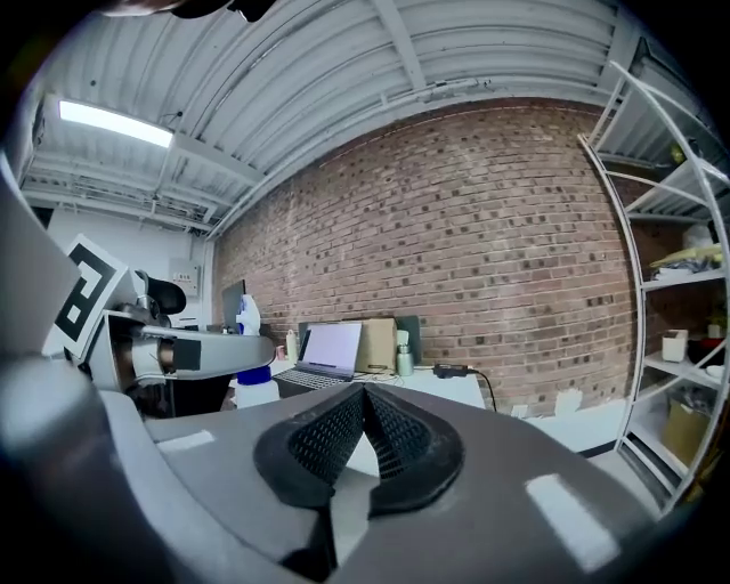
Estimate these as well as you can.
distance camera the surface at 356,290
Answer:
The distance between the lens and the surface at 356,290 is 1079 millimeters.
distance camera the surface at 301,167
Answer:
The distance between the lens and the surface at 301,167 is 1407 millimeters.
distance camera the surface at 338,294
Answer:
The distance between the lens and the surface at 338,294 is 1137 millimeters.
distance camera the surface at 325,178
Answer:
The distance between the lens and the surface at 325,178 is 1250 millimeters.
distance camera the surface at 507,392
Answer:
The distance between the lens and the surface at 507,392 is 666 millimeters.
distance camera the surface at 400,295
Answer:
The distance between the lens and the surface at 400,295 is 955 millimeters.
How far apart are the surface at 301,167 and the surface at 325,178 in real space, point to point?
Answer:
The actual distance between the surface at 301,167 and the surface at 325,178 is close to 439 millimeters.
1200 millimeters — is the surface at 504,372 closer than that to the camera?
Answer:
yes
